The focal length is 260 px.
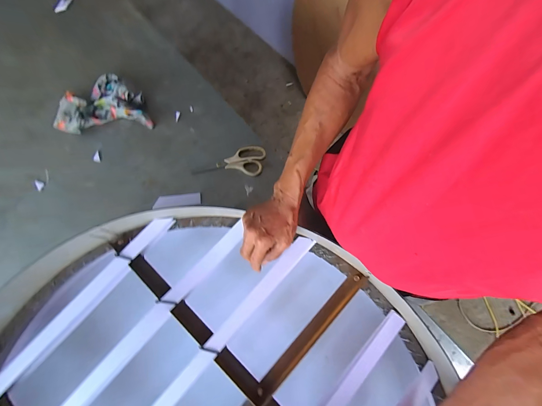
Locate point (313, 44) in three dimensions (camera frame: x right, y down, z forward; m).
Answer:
(0.196, -0.724, 1.189)

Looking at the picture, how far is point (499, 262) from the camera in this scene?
0.222 m

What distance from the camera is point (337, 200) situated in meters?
0.389

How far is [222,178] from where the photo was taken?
652 millimetres

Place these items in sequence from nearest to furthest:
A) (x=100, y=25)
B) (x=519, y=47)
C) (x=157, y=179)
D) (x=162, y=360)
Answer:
(x=519, y=47) < (x=162, y=360) < (x=157, y=179) < (x=100, y=25)

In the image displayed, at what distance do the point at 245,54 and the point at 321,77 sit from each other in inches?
56.95

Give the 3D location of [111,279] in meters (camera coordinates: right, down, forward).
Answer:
(-0.305, 0.145, 0.497)

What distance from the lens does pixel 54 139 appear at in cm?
68.8

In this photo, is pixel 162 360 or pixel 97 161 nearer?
pixel 162 360

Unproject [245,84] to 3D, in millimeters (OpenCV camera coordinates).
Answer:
(-154, -714, 1564)

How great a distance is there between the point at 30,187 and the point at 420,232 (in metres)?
0.853

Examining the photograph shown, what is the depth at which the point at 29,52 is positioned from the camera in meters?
0.742

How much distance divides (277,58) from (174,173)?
4.396 feet

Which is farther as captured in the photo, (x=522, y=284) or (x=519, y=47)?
(x=522, y=284)

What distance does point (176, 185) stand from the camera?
0.654 metres

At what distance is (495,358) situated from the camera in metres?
0.343

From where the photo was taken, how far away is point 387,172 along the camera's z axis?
0.261 metres

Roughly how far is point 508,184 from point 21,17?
1247mm

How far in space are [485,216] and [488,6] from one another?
140mm

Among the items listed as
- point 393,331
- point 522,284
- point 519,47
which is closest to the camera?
point 519,47

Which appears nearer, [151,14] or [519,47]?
[519,47]

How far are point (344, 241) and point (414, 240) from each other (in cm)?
13.3

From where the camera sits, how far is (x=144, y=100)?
2.303 ft
